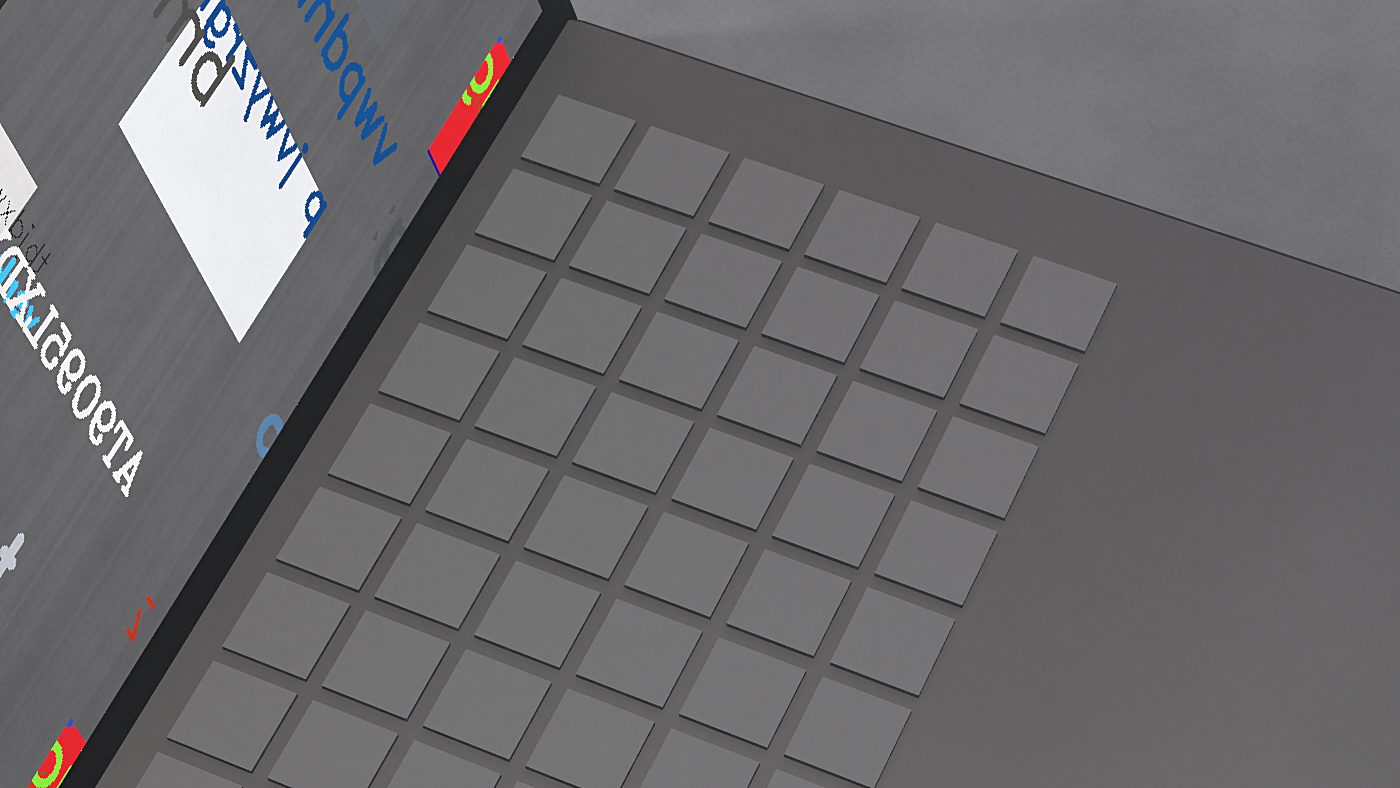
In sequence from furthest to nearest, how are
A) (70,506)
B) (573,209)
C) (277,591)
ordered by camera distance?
(573,209) > (277,591) > (70,506)

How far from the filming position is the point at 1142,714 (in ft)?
1.952

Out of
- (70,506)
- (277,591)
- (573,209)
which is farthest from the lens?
(573,209)

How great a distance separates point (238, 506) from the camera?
61.6 centimetres

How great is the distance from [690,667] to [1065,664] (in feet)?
0.205

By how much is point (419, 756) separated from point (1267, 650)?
142 millimetres

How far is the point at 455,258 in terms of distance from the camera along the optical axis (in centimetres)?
65.3

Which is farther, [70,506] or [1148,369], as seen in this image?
[1148,369]

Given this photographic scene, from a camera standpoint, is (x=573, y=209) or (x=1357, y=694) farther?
(x=573, y=209)

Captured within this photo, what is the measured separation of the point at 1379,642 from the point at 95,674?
212 millimetres

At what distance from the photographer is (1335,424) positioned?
62.6 cm

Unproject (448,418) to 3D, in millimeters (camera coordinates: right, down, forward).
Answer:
(-44, 4, 633)

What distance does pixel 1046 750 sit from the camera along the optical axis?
23.30 inches

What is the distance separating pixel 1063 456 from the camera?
2.049 feet

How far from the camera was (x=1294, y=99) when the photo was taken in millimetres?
683

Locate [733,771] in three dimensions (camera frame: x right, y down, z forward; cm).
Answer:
(0.5, 6.2, 59.0)

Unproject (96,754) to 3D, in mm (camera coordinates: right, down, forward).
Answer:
(-99, 59, 592)

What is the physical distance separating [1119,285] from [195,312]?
0.545 feet

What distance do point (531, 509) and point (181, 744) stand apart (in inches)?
2.86

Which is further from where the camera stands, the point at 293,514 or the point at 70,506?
the point at 293,514

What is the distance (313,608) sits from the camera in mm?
611

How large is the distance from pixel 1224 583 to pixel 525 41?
16.8 centimetres

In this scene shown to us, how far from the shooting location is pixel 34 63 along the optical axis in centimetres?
54.7
